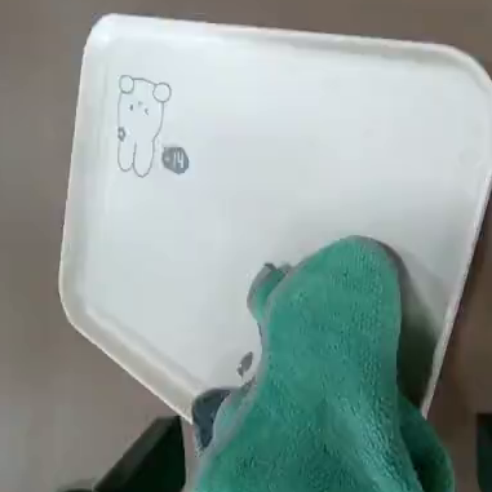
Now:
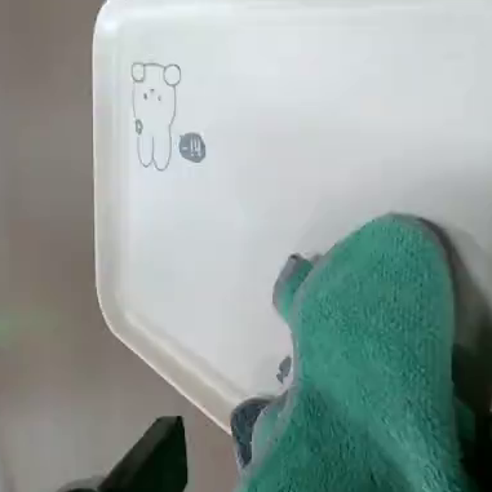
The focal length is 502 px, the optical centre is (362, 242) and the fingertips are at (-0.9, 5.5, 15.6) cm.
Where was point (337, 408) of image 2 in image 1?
[298, 392]
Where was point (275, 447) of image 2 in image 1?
[238, 427]
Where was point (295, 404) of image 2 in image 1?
[259, 390]
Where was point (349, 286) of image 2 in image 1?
[316, 292]
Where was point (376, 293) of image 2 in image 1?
[340, 299]
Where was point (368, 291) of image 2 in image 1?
[333, 297]
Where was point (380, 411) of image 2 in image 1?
[337, 391]
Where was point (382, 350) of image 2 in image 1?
[343, 344]
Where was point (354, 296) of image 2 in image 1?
[321, 300]
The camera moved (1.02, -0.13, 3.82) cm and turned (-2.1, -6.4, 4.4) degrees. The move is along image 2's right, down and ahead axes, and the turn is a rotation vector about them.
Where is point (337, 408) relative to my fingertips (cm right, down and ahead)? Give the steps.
Same point in image 1: (298, 392)
Lens distortion: small
Without the rotation = (298, 392) rotated by (2.1, 6.4, -4.4) degrees = (365, 373)
Parallax in y = 373 - 408 = -35 px
Pixels from centre = 373 - 242 = 131 px
Depth = (focal length * move down - pixels from centre * move ahead) / parallax = (502 * (-0.13) - 131 * 3.82) / (-35) = (-65.26 - 500.42) / (-35) = -565.68 / (-35) = 16.2 cm
Right of the camera = (x - centre x) * depth / focal length = (337 - 362) * 16.2 / 502 = -0.8 cm
Down from the camera = (y - centre y) * depth / focal length = (408 - 242) * 16.2 / 502 = 5.4 cm
From the fingertips = (right, down, depth) - fingertips = (-0.8, 5.4, 16.2) - (-0.9, 5.5, 15.6) = (0.1, -0.1, 0.6) cm
Between the fingers? maybe
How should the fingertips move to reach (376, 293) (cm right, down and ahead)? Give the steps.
Same point in image 1: (340, 299)
Lens distortion: small
Without the rotation = (340, 299) rotated by (2.1, 6.4, -4.4) degrees = (400, 280)
Parallax in x = 400 - 376 = 24 px
Pixels from centre = 400 - 362 = 38 px
Depth = (focal length * move right - pixels from centre * move ahead) / parallax = (502 * 1.02 - 38 * 3.82) / 24 = (512.04 - 145.16) / 24 = 366.88 / 24 = 15.3 cm
Right of the camera = (x - centre x) * depth / focal length = (376 - 362) * 15.3 / 502 = 0.4 cm
Down from the camera = (y - centre y) * depth / focal length = (293 - 242) * 15.3 / 502 = 1.6 cm
From the fingertips = (right, down, depth) - fingertips = (0.4, 1.6, 15.3) - (-0.9, 5.5, 15.6) = (1.3, -3.9, -0.3) cm
Between the fingers? no
